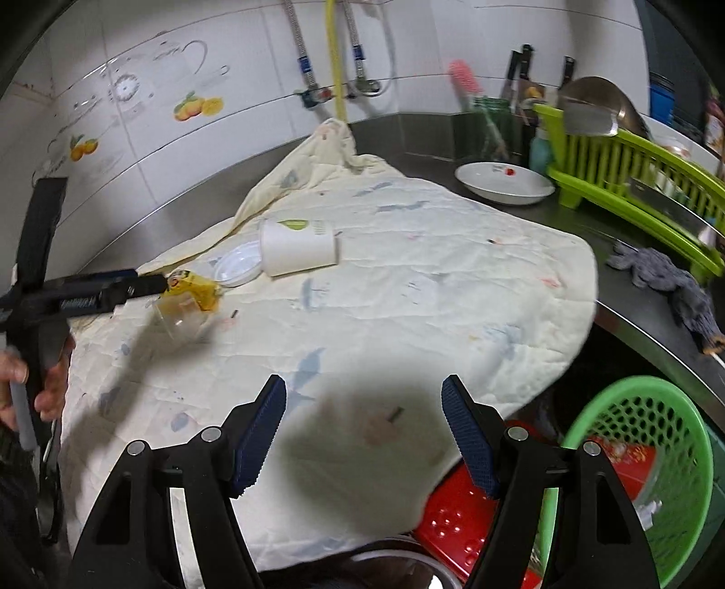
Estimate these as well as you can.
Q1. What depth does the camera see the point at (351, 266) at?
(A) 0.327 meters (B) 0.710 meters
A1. A

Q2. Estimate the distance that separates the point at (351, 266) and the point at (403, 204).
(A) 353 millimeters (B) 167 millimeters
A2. B

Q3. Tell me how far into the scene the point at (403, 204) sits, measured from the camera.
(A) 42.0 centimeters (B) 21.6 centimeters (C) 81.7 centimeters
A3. A

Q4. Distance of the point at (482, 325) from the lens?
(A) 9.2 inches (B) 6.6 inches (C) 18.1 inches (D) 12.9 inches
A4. A

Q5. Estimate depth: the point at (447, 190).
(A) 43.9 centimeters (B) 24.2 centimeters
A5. A

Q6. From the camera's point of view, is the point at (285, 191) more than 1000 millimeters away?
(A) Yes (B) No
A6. B

